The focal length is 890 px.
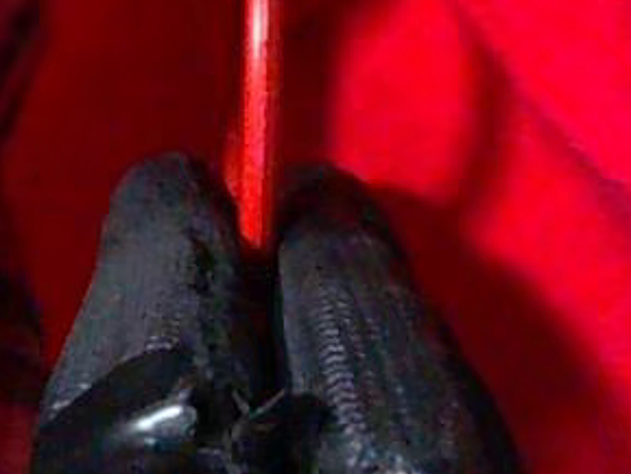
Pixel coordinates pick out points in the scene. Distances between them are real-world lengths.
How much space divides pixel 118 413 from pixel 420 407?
20 mm

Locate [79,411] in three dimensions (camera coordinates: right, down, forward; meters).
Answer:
(-0.016, 0.012, 0.062)

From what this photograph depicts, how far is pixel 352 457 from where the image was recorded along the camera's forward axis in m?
0.06

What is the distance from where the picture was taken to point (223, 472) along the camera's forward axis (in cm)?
5.9

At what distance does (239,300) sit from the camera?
70 mm

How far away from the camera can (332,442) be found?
6.2 centimetres

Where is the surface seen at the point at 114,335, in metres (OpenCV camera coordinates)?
(-0.015, 0.007, 0.065)

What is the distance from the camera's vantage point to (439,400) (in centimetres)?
6.5

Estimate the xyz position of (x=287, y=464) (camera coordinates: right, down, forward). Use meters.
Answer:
(-0.002, 0.015, 0.064)

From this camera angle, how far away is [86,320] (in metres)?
0.07

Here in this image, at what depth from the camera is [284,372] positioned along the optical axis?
0.224 feet

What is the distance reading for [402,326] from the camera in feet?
0.22

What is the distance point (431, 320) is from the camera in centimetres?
7.1
